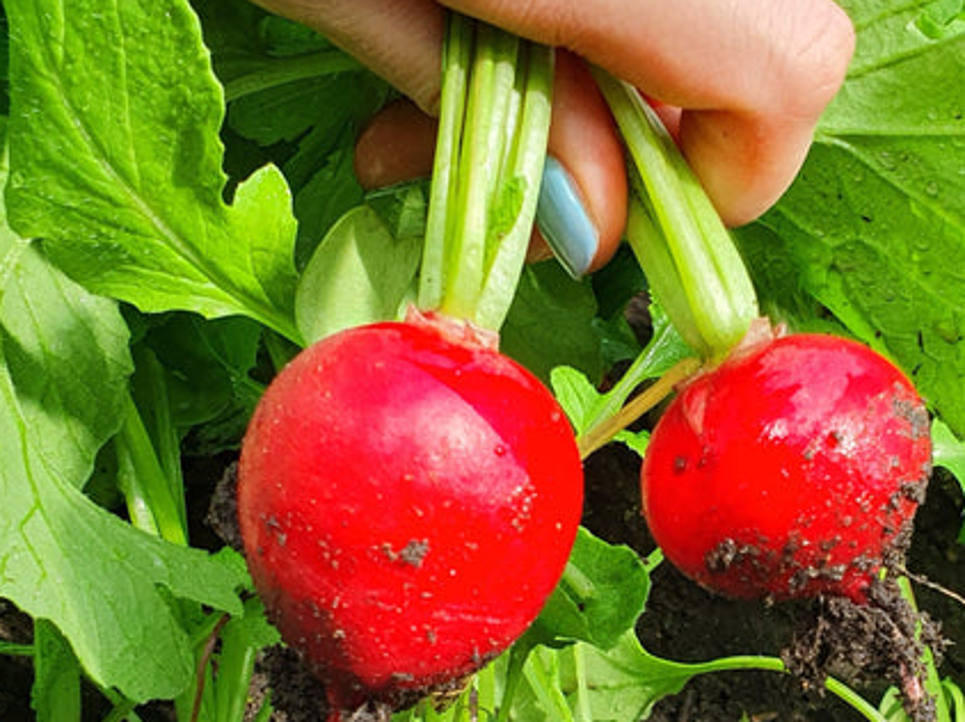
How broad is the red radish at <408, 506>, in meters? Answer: about 0.039 m
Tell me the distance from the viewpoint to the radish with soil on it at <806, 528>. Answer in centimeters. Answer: about 27.0 cm
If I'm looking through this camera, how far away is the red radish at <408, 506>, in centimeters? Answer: about 25.2 cm
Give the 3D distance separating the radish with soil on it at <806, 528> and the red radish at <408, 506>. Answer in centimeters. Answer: about 5.0 cm
